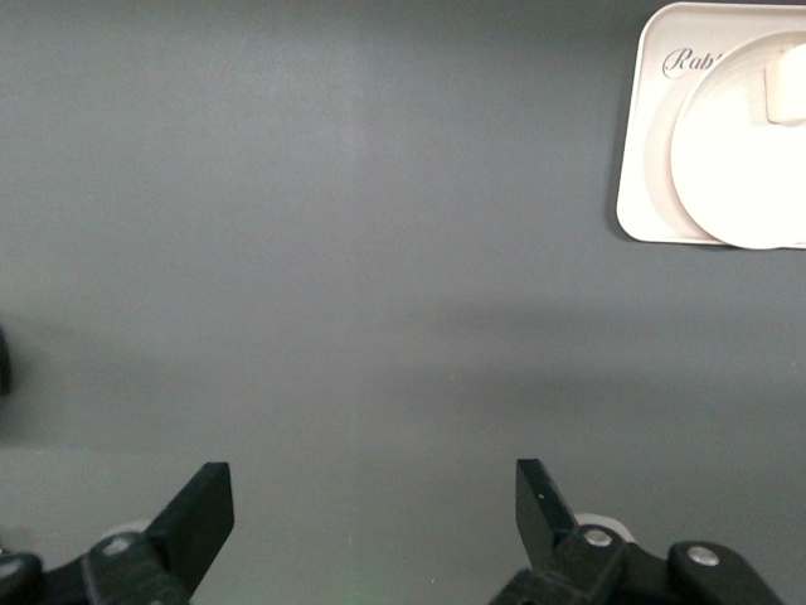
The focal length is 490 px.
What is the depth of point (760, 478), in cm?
56.6
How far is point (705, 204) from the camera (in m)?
0.494
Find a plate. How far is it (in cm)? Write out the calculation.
Pixel: (737, 163)
Endpoints: (737, 47), (737, 246)
Apparent size = 246 - 47 = 199 px
Actual size ~ 18.9 cm
Depth = focal length * actual size / apparent size = 490 * 18.9 / 199 = 46.5 cm
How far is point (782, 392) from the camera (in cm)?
54.3
